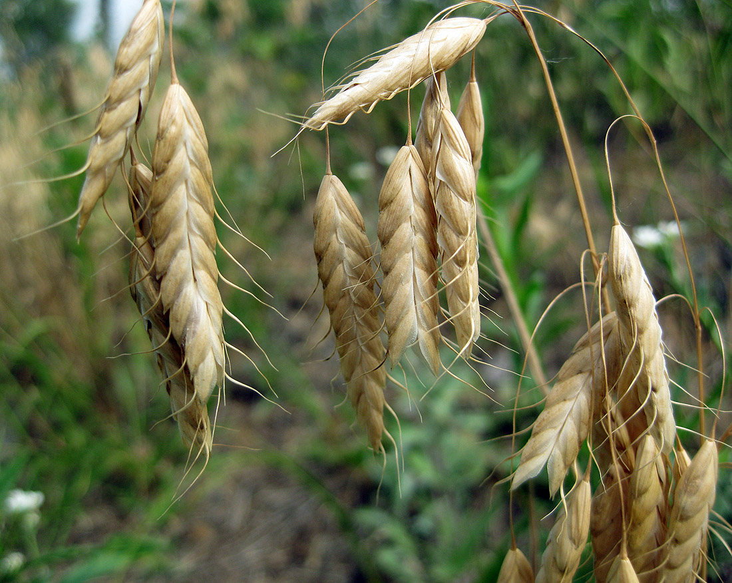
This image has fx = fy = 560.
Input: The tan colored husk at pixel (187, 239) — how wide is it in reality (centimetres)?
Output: I'd estimate 0.5 centimeters.
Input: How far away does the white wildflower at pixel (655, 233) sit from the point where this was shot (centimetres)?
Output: Roughly 9.7 centimeters from the viewpoint.
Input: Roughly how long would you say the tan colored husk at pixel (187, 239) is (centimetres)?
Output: Roughly 2.4 centimeters at its longest.
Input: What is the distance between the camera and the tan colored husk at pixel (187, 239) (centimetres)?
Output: It's roughly 4.3 centimeters from the lens.
